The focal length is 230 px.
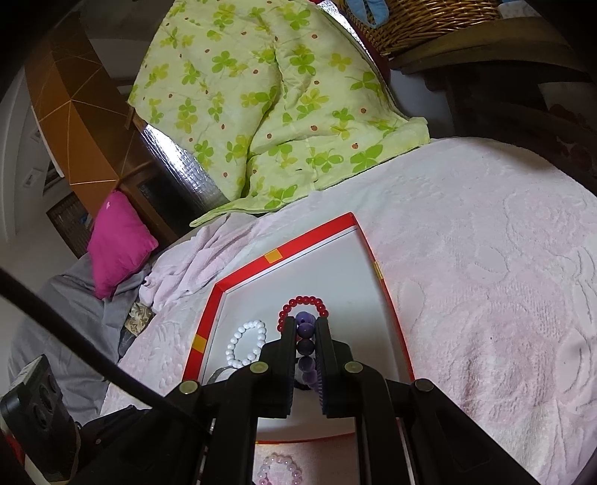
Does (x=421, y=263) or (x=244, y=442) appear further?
(x=421, y=263)

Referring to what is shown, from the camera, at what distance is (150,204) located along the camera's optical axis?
2.703ft

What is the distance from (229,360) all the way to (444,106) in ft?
3.50

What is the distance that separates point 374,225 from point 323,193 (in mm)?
230

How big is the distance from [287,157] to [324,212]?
1.147 ft

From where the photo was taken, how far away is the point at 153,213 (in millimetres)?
826

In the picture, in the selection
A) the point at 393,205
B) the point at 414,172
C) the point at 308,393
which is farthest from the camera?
the point at 414,172

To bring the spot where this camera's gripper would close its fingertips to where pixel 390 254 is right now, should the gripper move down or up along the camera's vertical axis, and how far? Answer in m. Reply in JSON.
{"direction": "up", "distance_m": 0.047}

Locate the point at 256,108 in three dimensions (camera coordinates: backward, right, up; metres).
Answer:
(-0.643, -0.159, 0.530)

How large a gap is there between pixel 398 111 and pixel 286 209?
527mm

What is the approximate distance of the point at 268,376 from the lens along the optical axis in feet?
0.25

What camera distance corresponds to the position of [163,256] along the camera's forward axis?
69.9 cm

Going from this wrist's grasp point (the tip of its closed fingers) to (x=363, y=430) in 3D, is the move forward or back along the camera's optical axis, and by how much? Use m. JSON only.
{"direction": "back", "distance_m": 0.078}

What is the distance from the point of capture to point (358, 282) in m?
0.25

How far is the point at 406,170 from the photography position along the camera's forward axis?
396mm

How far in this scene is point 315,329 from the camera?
0.366 ft

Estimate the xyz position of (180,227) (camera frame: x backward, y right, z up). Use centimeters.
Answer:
(-95.4, -57.2, 16.6)

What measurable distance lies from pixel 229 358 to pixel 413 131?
60.2cm

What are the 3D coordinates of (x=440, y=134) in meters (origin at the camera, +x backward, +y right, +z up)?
(-0.701, 0.559, 0.526)

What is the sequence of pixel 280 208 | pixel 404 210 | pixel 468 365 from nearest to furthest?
pixel 468 365 → pixel 404 210 → pixel 280 208

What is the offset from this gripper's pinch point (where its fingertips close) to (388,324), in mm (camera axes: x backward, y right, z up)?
(-64, 76, -19)

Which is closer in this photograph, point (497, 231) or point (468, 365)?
point (468, 365)

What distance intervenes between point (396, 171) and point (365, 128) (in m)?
0.27

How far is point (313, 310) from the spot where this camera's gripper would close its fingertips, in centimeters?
12.5

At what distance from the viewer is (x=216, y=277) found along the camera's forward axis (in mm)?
541

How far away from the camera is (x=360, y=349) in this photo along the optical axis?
0.19 m

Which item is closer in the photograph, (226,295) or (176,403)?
(176,403)
